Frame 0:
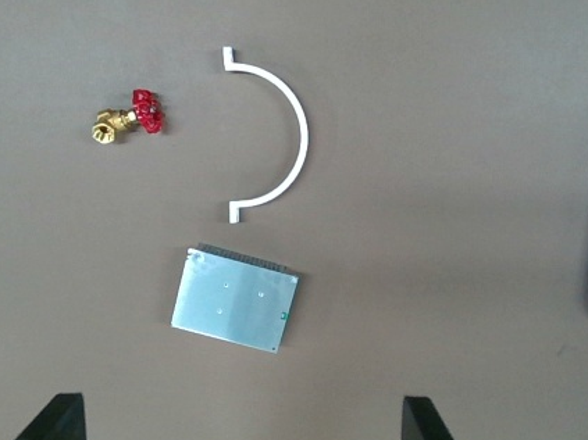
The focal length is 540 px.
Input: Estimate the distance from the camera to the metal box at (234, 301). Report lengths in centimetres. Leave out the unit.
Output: 62.4
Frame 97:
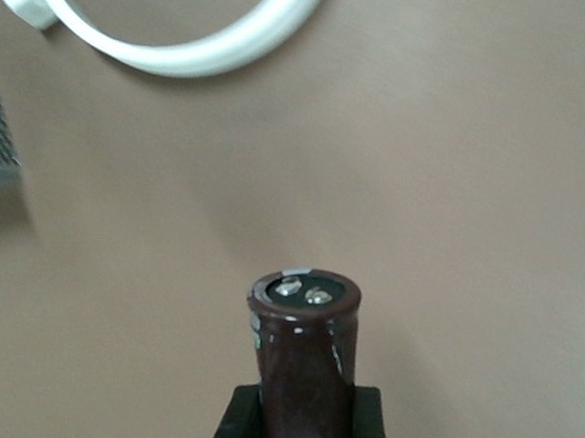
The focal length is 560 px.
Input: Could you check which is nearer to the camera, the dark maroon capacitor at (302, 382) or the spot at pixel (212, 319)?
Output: dark maroon capacitor at (302, 382)
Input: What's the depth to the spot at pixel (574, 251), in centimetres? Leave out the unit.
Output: 24.3
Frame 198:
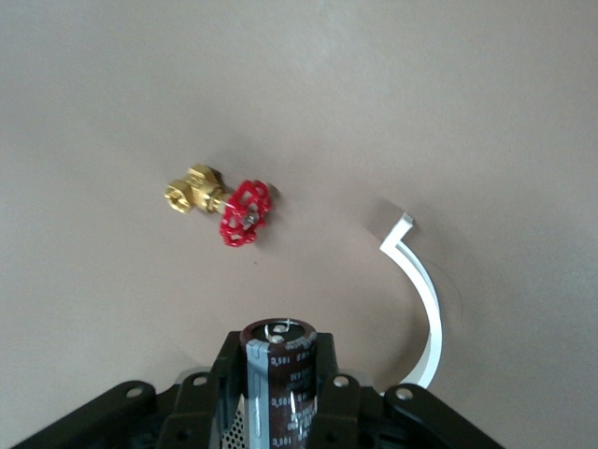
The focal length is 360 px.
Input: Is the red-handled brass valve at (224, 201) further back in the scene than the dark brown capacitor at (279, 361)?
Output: yes
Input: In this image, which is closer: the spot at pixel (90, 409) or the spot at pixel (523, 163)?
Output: spot at pixel (90, 409)
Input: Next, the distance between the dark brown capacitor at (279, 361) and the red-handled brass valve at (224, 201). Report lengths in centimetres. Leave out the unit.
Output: 15.8
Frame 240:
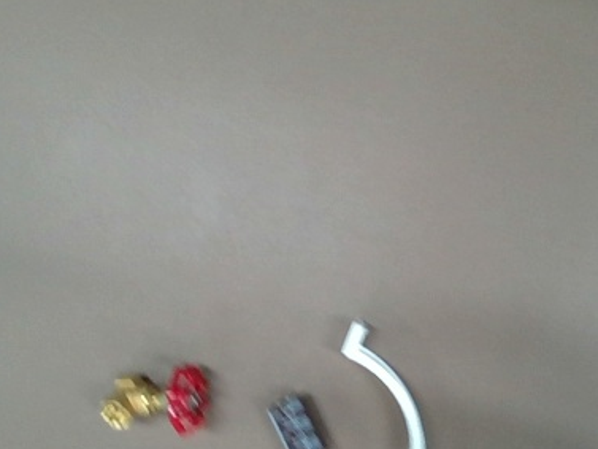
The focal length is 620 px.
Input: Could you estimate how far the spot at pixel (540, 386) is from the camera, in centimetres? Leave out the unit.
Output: 45.0
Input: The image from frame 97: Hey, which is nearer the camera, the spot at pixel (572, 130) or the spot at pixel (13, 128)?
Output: spot at pixel (572, 130)
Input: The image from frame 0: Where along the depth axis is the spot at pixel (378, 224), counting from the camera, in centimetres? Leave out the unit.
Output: 64.7
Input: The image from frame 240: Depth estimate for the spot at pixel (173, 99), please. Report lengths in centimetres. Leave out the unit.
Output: 50.4
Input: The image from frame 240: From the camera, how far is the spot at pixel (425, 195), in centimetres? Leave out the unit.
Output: 47.2
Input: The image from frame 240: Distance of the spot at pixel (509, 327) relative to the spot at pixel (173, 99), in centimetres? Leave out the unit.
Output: 31.9
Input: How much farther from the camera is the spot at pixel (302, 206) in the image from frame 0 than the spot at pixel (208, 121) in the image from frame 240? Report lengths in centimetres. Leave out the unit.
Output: 14.4
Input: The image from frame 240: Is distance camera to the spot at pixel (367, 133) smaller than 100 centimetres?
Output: yes
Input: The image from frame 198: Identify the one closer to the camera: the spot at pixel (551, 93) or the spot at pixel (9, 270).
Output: spot at pixel (551, 93)
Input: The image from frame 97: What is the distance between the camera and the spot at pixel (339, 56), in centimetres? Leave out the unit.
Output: 26.7
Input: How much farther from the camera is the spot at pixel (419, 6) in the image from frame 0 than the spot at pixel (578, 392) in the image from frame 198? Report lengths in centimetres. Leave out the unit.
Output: 35.7
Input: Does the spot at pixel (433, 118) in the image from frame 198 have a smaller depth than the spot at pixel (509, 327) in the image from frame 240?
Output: yes
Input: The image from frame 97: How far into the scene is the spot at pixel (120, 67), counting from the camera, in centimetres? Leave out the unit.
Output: 29.6
